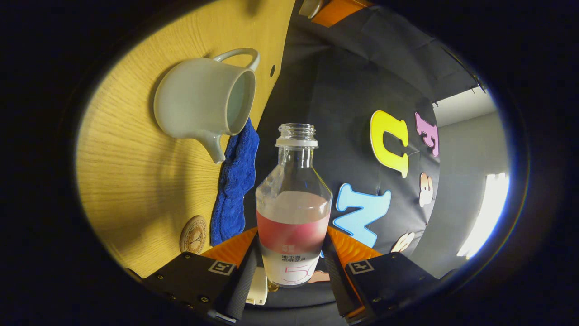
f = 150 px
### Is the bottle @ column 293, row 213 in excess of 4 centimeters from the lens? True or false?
true

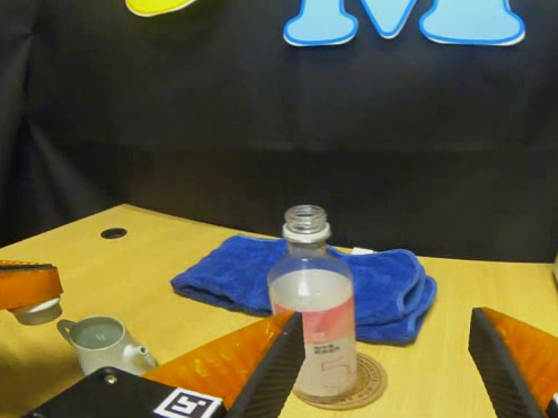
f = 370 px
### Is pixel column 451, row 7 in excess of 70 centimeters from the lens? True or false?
false

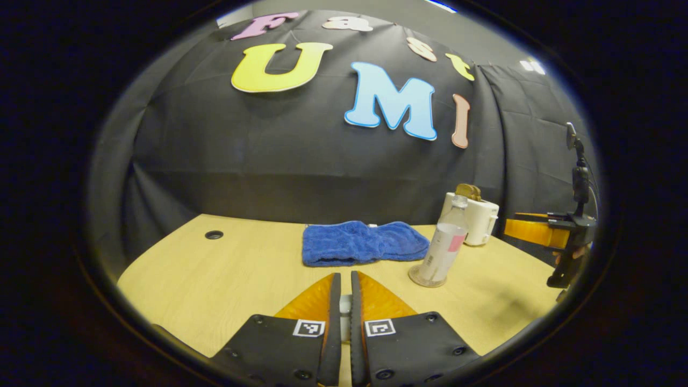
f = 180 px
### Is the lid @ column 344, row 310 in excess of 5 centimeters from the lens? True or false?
true

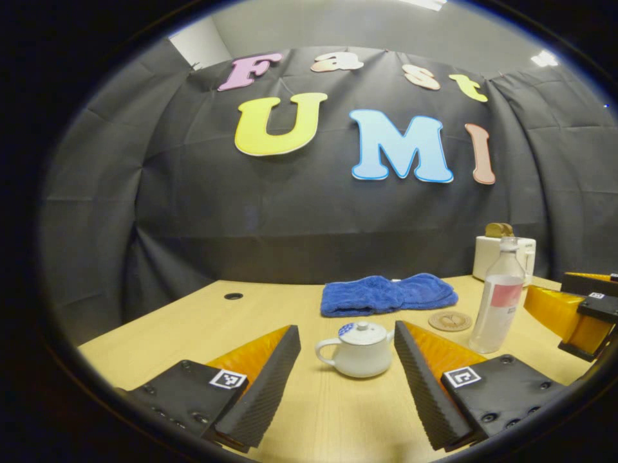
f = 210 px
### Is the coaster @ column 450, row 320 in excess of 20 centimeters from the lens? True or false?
true

